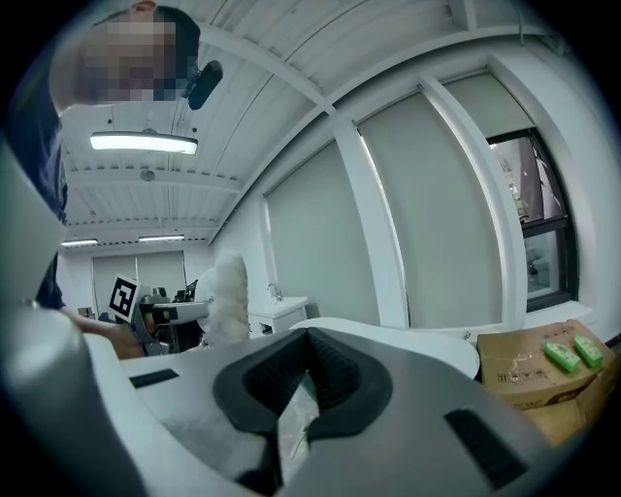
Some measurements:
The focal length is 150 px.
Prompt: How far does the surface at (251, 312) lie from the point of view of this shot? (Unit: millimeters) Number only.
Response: 1541

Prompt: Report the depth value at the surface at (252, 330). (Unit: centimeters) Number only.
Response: 162

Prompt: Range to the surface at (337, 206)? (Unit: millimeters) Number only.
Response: 1452

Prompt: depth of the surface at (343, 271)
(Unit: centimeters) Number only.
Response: 144

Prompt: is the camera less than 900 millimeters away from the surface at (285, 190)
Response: No.

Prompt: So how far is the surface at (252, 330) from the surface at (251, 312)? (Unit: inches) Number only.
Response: 12

